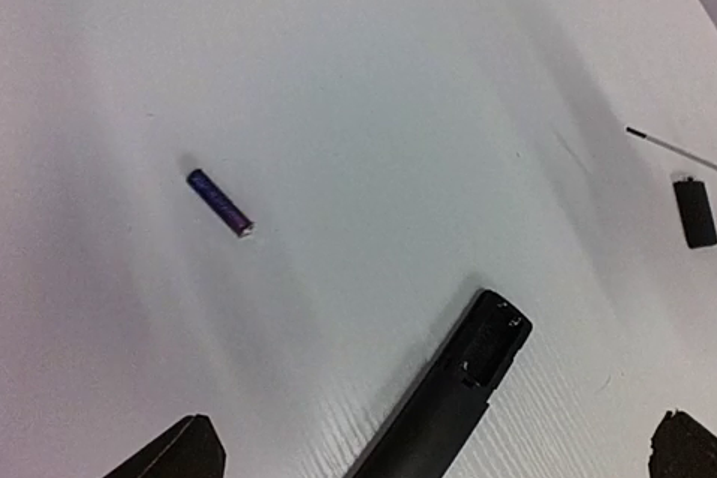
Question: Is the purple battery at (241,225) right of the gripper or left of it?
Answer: left

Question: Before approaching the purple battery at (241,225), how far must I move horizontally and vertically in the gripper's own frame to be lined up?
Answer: 9.9 cm left and 3.4 cm down

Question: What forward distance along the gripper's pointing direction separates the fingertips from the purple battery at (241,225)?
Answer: 15.5 cm

